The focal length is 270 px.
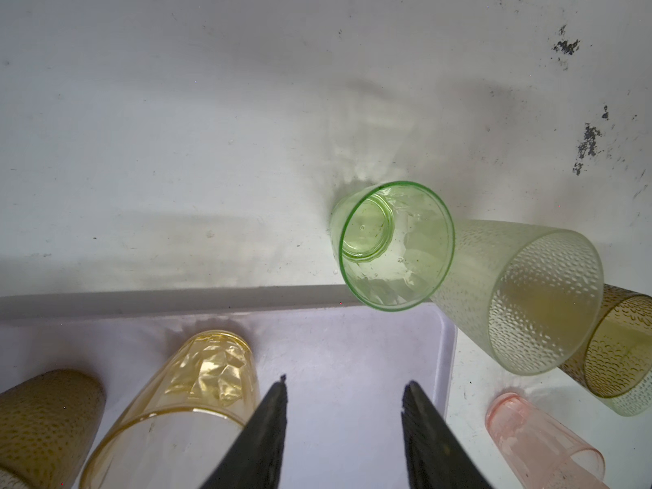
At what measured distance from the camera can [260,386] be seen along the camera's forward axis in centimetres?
24.0

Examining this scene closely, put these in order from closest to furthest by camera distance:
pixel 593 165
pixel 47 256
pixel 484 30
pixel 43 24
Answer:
pixel 43 24 < pixel 47 256 < pixel 484 30 < pixel 593 165

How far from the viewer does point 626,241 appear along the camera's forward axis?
29.2cm

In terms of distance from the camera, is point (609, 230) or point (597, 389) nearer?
point (597, 389)

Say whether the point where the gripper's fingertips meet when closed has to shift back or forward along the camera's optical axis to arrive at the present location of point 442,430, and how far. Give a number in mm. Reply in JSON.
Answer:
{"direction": "back", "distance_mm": 24}

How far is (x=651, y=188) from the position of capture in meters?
0.285

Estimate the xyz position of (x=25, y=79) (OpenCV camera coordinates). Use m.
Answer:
(-0.178, -0.092, 0.173)

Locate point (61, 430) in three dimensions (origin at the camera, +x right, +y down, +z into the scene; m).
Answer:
(-0.148, 0.098, 0.167)

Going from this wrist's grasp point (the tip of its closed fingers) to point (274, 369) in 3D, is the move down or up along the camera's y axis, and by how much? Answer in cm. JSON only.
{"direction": "down", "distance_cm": 5.0}

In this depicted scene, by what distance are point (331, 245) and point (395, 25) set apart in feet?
0.543

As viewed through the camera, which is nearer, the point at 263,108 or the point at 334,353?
the point at 263,108

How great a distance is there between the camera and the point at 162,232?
20.3cm

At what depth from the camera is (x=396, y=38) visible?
20.5 centimetres

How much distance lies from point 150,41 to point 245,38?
0.058 m

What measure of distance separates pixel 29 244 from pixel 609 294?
0.394 m

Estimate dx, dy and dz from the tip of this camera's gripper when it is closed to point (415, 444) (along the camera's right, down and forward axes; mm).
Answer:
(21, 6, -15)

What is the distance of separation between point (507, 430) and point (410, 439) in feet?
0.925

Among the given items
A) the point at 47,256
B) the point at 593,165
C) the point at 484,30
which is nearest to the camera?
the point at 47,256

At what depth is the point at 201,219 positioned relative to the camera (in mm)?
206

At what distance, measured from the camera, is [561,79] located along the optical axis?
23.8cm

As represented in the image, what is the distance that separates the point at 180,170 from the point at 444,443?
206 mm

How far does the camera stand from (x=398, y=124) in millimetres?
219

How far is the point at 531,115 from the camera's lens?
240 mm

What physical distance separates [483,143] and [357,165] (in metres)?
0.120

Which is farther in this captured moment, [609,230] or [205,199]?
[609,230]

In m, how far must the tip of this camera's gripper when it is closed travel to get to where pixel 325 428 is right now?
0.201

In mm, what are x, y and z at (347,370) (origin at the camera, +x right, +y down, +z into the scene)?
(21, 107, 253)
